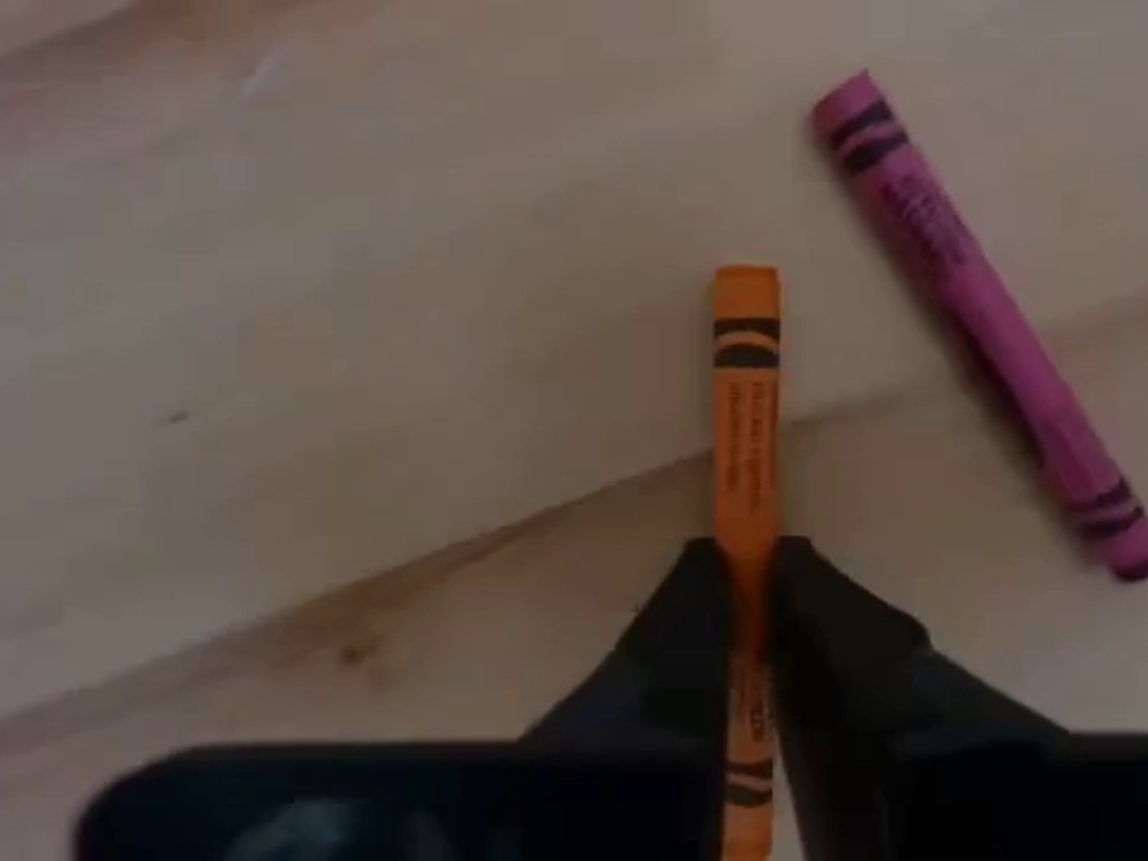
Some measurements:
In real life, the magenta crayon at (991, 324) is about 8 cm long.
The camera sees the magenta crayon at (991, 324) at a depth of 10 cm.
The actual distance between the magenta crayon at (991, 324) and the orange crayon at (745, 410) is close to 3 cm.
